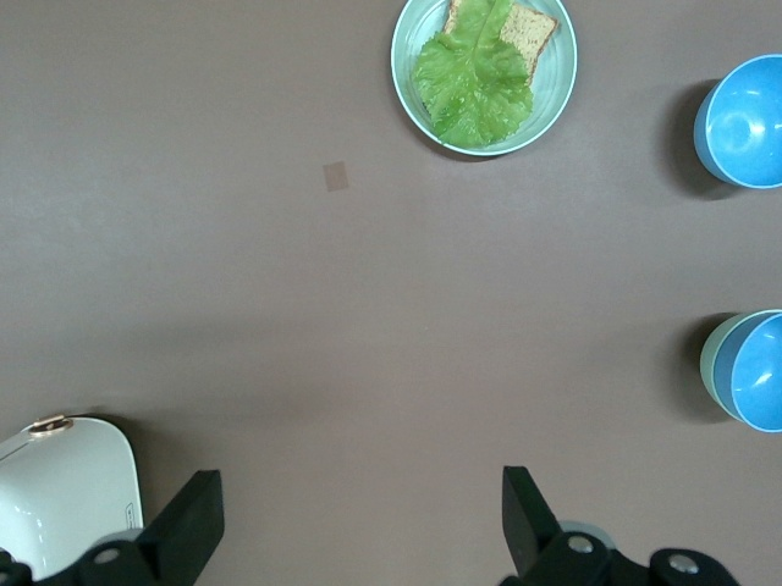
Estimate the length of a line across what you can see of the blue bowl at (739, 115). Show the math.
True size ≈ 12.2 cm
Edge pixels: (738, 66), (738, 184)
Size in the image = 184 − 66 = 118 px
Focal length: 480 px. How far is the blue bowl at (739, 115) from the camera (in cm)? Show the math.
Depth = focal length × true size / size in the image = 480 × 12.2 / 118 = 49.6 cm
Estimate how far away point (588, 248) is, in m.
0.55
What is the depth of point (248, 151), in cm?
51.9
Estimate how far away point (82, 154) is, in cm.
51.1
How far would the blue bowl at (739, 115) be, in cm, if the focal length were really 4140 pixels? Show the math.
Depth = focal length × true size / size in the image = 4140 × 12.2 / 118 = 428.0 cm
